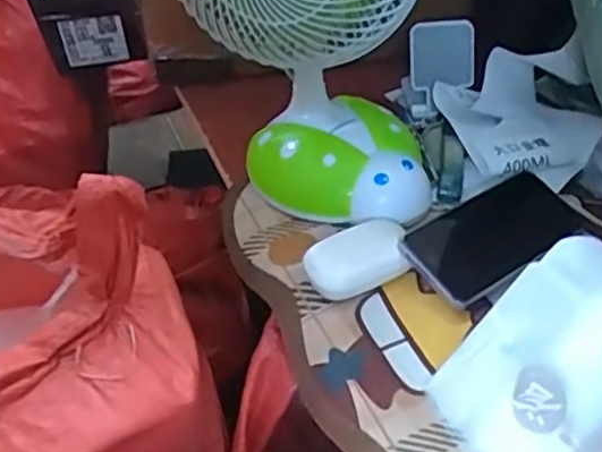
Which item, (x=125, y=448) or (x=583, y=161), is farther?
(x=583, y=161)

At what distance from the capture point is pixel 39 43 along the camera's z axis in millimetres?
872

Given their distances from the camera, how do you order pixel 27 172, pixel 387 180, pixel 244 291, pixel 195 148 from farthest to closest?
pixel 195 148 > pixel 27 172 > pixel 244 291 > pixel 387 180

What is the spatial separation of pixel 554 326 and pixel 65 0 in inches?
24.39

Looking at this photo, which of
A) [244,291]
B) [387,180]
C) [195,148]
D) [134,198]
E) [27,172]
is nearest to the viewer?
[134,198]

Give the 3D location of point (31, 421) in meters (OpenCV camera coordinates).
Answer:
(-0.171, 0.125, 0.470)

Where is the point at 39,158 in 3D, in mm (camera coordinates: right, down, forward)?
(-372, -97, 1034)

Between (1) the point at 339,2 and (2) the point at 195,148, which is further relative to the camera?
(2) the point at 195,148

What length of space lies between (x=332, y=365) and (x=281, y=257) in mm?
121

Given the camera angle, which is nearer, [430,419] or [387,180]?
[430,419]

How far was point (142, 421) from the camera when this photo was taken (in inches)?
19.02

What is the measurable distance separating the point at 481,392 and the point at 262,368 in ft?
0.725

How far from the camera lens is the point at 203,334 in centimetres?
88.2

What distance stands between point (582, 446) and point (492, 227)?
0.259 metres

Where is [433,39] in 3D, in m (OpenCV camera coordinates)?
(0.133, -0.187, 0.701)

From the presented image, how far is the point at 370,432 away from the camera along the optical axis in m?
0.483

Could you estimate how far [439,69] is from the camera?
0.718 meters

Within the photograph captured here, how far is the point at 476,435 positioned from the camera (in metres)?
0.468

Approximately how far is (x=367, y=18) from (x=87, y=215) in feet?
0.832

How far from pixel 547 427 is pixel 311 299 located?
204mm

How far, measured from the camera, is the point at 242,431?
2.052 feet

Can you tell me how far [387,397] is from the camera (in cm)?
50.5

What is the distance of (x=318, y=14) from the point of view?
1.693ft
